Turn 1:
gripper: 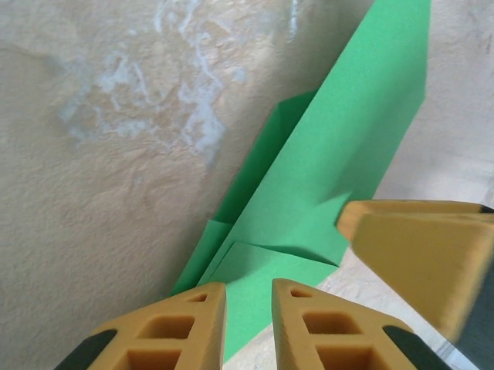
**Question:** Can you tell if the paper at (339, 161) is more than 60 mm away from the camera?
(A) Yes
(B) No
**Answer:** A

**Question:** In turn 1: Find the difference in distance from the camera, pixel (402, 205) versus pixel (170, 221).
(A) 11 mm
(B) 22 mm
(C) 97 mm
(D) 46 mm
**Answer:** D

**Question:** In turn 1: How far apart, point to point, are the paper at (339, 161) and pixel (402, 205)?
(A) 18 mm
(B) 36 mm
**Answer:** B

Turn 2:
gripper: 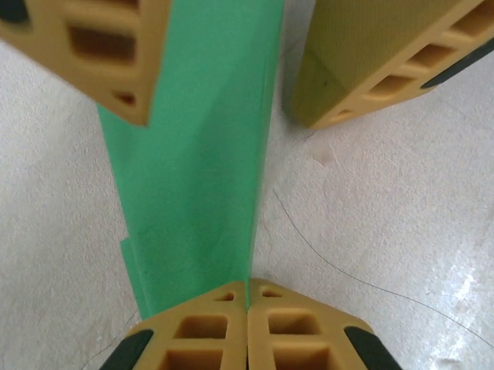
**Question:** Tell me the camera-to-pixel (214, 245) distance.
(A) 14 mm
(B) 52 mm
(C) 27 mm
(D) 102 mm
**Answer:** D

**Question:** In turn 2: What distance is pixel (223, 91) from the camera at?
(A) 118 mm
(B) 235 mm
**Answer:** A

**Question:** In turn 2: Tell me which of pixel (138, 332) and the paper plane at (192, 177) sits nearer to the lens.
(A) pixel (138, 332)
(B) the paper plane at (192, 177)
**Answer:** A

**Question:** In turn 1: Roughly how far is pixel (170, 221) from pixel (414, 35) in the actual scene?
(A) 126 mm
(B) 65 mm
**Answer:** A

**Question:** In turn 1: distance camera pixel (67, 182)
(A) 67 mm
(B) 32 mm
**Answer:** A

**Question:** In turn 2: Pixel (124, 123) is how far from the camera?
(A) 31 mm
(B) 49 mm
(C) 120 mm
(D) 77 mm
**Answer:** C

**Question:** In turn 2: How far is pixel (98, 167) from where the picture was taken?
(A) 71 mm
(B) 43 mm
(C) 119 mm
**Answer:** C

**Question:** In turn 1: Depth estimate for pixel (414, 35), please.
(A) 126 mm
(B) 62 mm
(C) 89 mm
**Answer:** A

